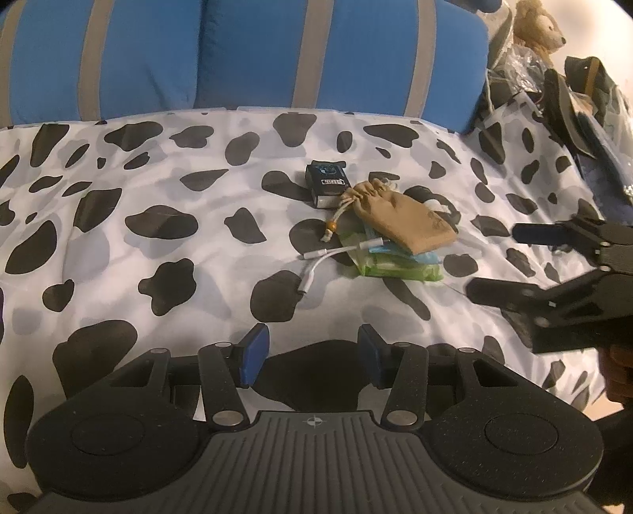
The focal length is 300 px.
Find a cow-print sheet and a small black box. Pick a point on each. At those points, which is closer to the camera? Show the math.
Cow-print sheet: at (143, 233), depth ≈ 28.0 cm
Small black box: at (326, 179), depth ≈ 36.8 cm
Compare the depths: 28.0 < 36.8
Answer: cow-print sheet
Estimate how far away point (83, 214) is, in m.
0.27
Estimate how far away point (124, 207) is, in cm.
28.0
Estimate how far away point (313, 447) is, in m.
0.05
